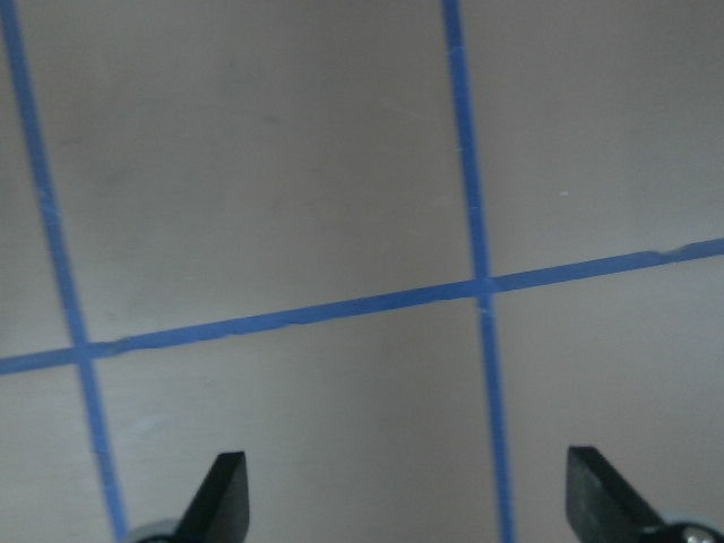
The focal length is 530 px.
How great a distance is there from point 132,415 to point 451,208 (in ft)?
0.734

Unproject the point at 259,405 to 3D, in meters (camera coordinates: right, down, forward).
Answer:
(-0.062, 0.079, 0.315)

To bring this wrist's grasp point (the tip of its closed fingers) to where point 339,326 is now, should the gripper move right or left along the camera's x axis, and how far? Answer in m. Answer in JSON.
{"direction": "left", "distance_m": 0.026}

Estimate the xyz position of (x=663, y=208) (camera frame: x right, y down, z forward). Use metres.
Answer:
(0.179, -0.039, 0.313)

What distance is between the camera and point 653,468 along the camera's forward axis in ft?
1.113

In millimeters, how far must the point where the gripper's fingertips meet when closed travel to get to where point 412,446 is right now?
172

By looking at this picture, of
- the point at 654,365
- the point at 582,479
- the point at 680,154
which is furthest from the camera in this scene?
the point at 654,365

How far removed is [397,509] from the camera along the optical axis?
1.084 ft

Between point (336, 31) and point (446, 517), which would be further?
point (446, 517)

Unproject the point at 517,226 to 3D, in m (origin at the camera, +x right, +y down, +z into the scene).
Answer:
(0.090, -0.027, 0.307)

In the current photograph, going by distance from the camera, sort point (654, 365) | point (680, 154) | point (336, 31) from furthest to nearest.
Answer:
point (654, 365) > point (680, 154) > point (336, 31)

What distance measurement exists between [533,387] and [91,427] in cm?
26.7

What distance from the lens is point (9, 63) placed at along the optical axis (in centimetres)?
27.8

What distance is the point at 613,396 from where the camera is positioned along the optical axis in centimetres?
32.9

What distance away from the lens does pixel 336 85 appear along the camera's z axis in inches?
11.39

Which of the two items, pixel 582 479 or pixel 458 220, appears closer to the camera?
pixel 582 479

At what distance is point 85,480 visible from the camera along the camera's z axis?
31.5 centimetres

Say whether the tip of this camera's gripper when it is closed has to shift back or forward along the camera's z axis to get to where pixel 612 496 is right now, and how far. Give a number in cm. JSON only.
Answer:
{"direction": "back", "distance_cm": 4.2}

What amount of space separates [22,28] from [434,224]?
0.805 feet

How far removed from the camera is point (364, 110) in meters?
0.292

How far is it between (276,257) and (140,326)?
0.088 m

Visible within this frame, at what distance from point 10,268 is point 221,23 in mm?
180

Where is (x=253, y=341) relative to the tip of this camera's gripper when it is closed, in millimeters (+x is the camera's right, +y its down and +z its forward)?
(-76, -18, 148)

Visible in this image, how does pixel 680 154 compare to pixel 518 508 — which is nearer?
pixel 680 154

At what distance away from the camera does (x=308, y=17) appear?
28.3 centimetres

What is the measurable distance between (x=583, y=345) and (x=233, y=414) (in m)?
0.216

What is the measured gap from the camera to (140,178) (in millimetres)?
291
